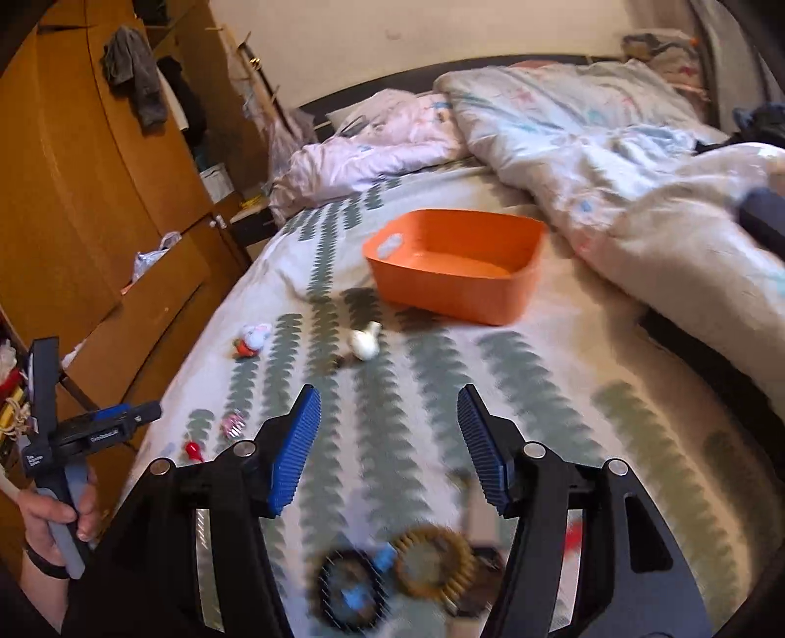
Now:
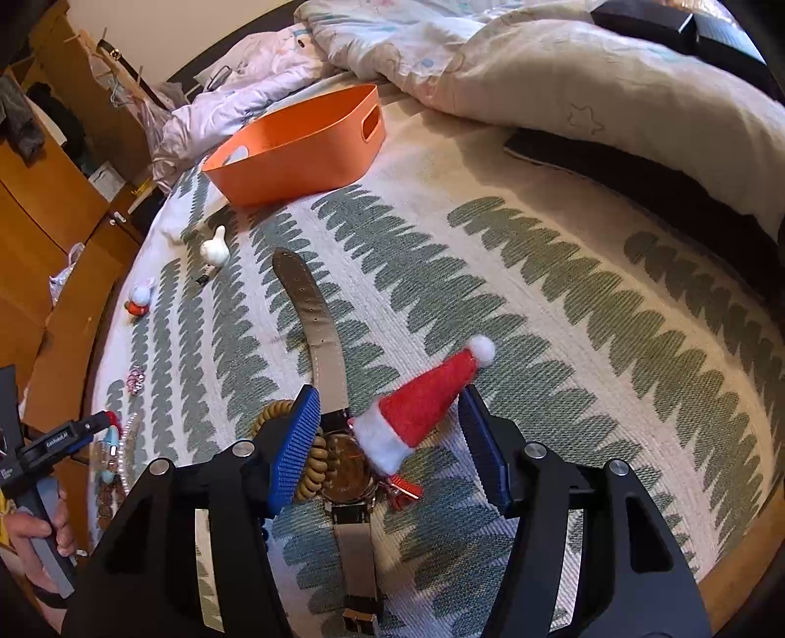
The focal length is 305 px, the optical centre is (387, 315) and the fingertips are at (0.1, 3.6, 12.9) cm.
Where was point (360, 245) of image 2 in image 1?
[521, 404]
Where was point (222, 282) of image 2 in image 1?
[369, 381]
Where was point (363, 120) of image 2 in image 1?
[532, 268]
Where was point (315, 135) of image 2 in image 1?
[496, 279]
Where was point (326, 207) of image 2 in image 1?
[492, 351]
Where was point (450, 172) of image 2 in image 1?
[595, 345]
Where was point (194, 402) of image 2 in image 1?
[321, 488]
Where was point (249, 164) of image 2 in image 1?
[413, 272]
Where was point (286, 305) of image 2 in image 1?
[456, 444]
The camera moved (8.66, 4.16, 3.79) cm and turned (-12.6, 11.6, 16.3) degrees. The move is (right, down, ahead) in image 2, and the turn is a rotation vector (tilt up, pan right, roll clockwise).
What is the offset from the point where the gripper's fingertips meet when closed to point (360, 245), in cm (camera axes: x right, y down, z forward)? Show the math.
Same point in image 1: (521, 404)
Lens distortion: too large to triangulate
Depth by eye ≈ 20.3 cm
Right of the camera = (x - centre x) · depth / focal length = (360 - 387) · 20.3 / 305 = -1.8 cm
Down from the camera = (y - centre y) · depth / focal length = (245 - 315) · 20.3 / 305 = -4.7 cm
Offset = (right, down, depth) - fingertips = (-1.8, -4.7, 20.3) - (0.1, 3.6, 12.9) = (-1.9, -8.3, 7.4) cm
Would the fingertips close on that exact spot? no
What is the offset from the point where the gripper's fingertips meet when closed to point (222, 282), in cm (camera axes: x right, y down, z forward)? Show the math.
Same point in image 1: (369, 381)
Lens distortion: too large to triangulate
Depth by eye ≈ 25.5 cm
Right of the camera ≈ -15.5 cm
Down from the camera ≈ -3.1 cm
Offset = (right, down, depth) - fingertips = (-15.5, -3.1, 25.5) - (0.1, 3.6, 12.9) = (-15.6, -6.7, 12.6) cm
Would the fingertips close on that exact spot? no
